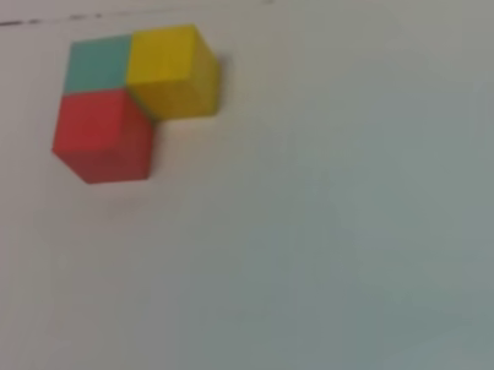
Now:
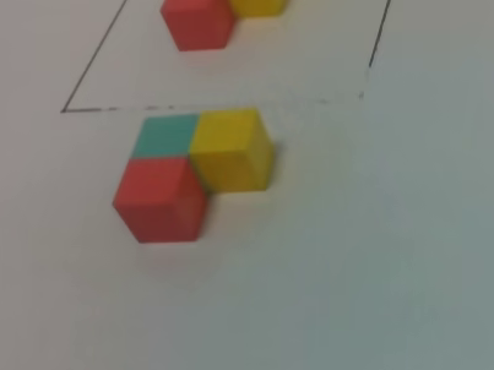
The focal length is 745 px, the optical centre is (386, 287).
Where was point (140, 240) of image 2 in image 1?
[87, 181]
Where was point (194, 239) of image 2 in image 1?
[145, 177]
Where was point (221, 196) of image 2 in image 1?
[168, 124]
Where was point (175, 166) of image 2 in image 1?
[113, 100]
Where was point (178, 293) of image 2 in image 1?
[137, 242]
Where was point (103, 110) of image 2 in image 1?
[24, 24]
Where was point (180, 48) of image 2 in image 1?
out of view
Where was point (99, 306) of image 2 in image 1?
[57, 261]
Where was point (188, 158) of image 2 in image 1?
[126, 90]
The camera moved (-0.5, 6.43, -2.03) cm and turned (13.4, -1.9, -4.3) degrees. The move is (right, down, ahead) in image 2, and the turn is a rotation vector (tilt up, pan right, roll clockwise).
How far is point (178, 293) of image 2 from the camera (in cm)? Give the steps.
Same point in image 1: (137, 242)
Lens distortion: small
With the camera's turn undone = (137, 242) rotated by (-13.4, 1.9, 4.3) degrees = (159, 399)
Shift in y = 399 - 293 = 106 px
Pixels from centre = 399 - 287 = 112 px
Depth = (focal length · move down - pixels from centre · move ahead) / shift = (745 · 6.43 - 112 · (-2.03)) / 106 = (4790.35 - (-227.36)) / 106 = 5017.71 / 106 = 47.3 cm
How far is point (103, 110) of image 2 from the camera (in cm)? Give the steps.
Same point in image 1: (24, 24)
Lens distortion: small
With the camera's turn undone = (24, 24) rotated by (-13.4, 1.9, 4.3) degrees = (86, 187)
Shift in y = 187 - 110 = 77 px
Pixels from centre = 187 - 287 = -100 px
Depth = (focal length · move down - pixels from centre · move ahead) / shift = (745 · 6.43 - (-100) · (-2.03)) / 77 = (4790.35 - 203) / 77 = 4587.35 / 77 = 59.6 cm
